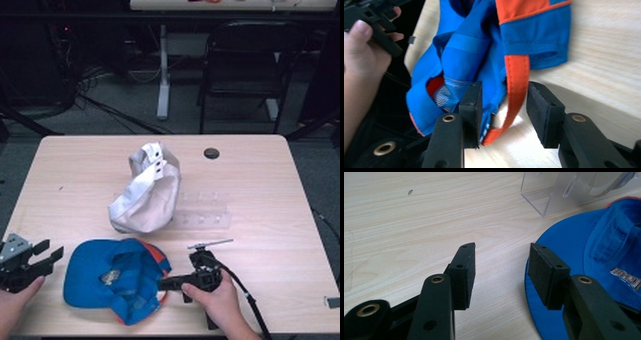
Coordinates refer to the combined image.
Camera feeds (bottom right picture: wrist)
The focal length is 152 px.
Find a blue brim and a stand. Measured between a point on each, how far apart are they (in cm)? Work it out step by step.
Blue brim: at (582, 238), depth ≈ 15.6 cm
Stand: at (561, 189), depth ≈ 19.7 cm
Gap across the image ≈ 6.8 cm
Depth gap = 19.7 − 15.6 = 4.1 cm
Straight-line distance = √(gap across the image² + depth gap²) = √(6.8² + 4.1²) = 7.9 cm
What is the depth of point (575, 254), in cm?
15.3
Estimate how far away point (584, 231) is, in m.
0.156
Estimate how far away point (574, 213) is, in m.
0.236
